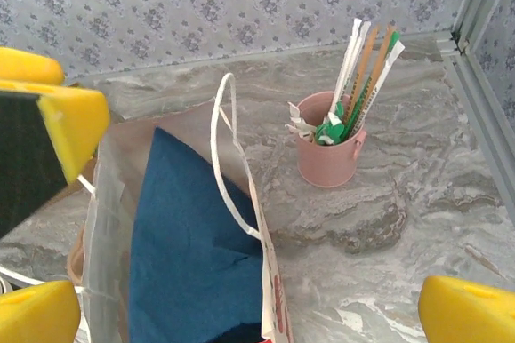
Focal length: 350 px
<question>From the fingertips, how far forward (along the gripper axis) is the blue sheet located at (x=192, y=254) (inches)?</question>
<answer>About 5.6 inches.</answer>
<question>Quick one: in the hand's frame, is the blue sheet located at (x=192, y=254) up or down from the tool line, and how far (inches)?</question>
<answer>Down by 4.1 inches.</answer>
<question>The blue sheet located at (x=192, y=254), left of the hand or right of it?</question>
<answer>Left.</answer>
